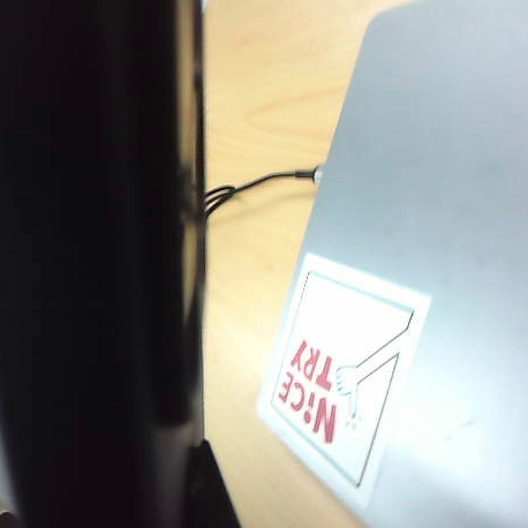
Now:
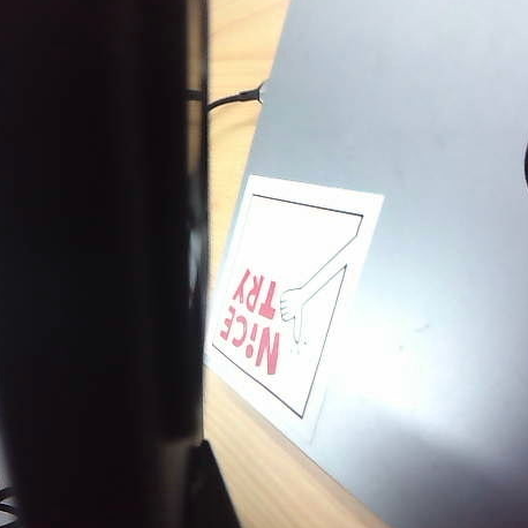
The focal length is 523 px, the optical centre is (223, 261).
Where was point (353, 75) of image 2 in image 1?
[403, 181]
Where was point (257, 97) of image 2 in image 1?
[312, 178]
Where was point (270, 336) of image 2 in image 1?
[327, 406]
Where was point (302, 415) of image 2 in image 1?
[358, 485]
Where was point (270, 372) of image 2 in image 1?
[327, 440]
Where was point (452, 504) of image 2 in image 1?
out of view
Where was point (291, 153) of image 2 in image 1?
[345, 241]
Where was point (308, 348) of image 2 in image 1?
[363, 424]
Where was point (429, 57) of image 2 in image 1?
[473, 180]
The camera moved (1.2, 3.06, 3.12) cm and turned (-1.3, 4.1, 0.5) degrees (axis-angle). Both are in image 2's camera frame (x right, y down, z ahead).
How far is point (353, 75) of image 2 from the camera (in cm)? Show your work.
Same point in image 1: (403, 181)
Lens distortion: small
Corrected for the turn = (403, 181) rotated by (1.3, -4.1, -0.5) degrees = (362, 169)
Disparity in y = 169 - 75 = 94 px
Pixels from centre = 169 - 261 = -92 px
Depth = (focal length * move down - pixels from centre * move ahead) / disparity = (523 * 3.06 - (-92) * 3.12) / 94 = (1600.38 - (-287.04)) / 94 = 1887.42 / 94 = 20.1 cm
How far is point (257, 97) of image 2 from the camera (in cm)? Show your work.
Same point in image 1: (312, 178)
Lens distortion: small
Corrected for the turn = (312, 178) rotated by (1.3, -4.1, -0.5) degrees = (273, 166)
Disparity in y = 166 - 97 = 69 px
Pixels from centre = 166 - 261 = -95 px
Depth = (focal length * move down - pixels from centre * move ahead) / disparity = (523 * 3.06 - (-95) * 3.12) / 69 = (1600.38 - (-296.4)) / 69 = 1896.78 / 69 = 27.5 cm
